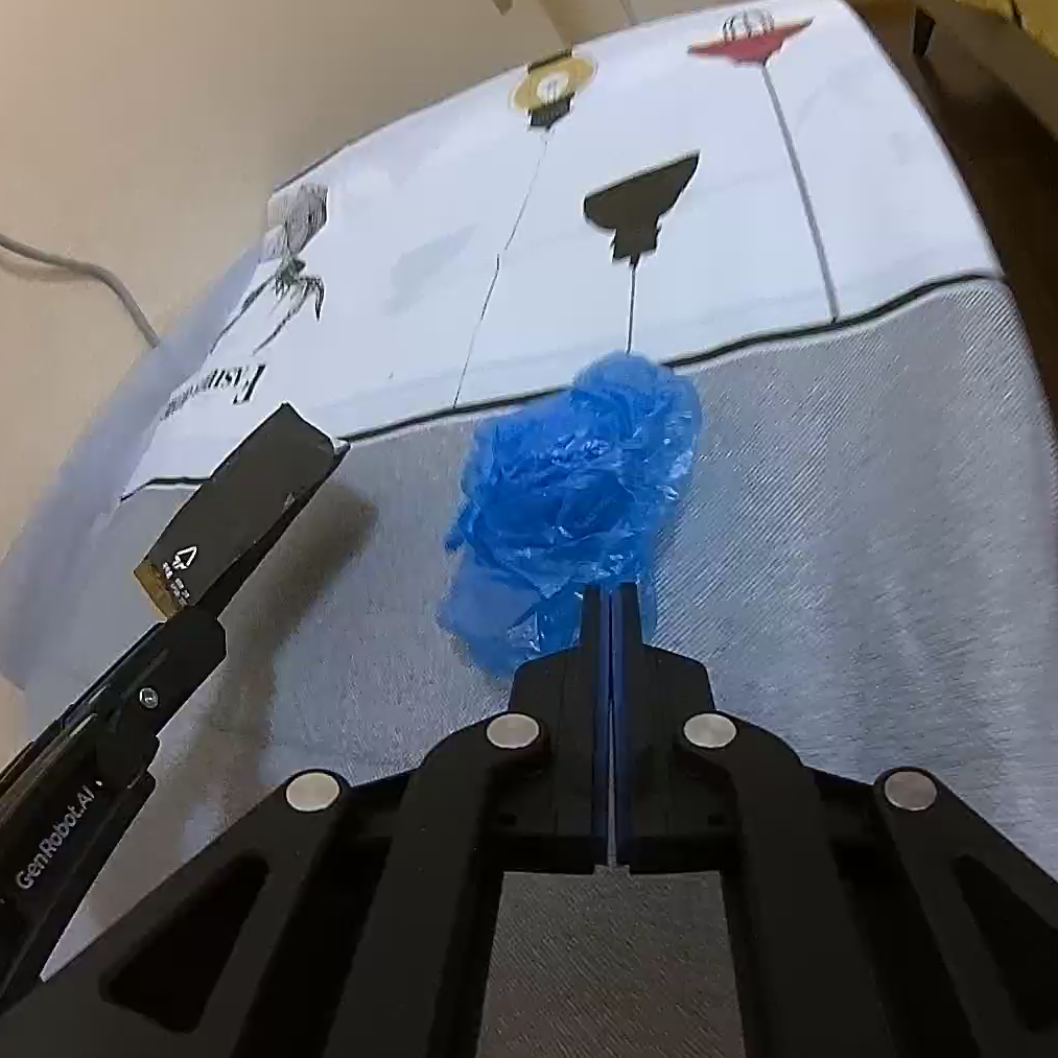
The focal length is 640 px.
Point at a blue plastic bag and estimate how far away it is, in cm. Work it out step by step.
Location: (575, 478)
Edge pixels: (462, 487), (658, 536)
Size in the image = sqrt((658 - 462)**2 + (536 - 487)**2) = 202 px
Real size ~ 5.3 cm
Depth = focal length * real size / size in the image = 640 * 5.3 / 202 = 16.8 cm
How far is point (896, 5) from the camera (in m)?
1.059
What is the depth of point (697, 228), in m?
0.229
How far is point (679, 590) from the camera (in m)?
0.150
